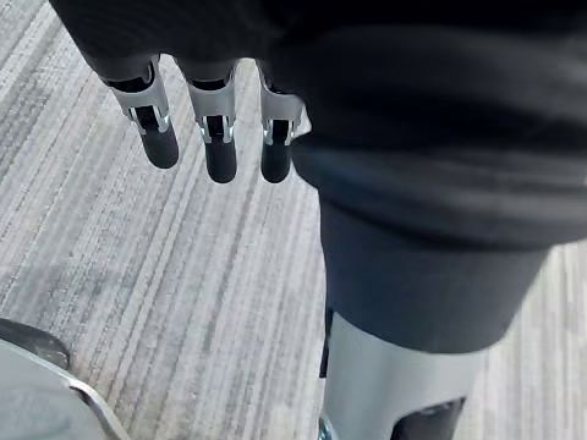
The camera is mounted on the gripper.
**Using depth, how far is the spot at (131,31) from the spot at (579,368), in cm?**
96.7cm

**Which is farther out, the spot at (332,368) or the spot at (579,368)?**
The spot at (579,368)

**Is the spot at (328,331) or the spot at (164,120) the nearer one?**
The spot at (328,331)

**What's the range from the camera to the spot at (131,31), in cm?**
7.6cm

